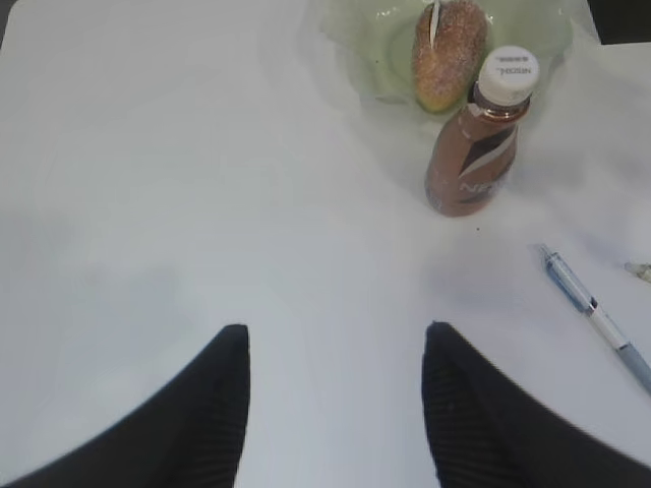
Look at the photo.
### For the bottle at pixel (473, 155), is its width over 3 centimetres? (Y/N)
Y.

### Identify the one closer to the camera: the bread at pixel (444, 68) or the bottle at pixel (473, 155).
The bottle.

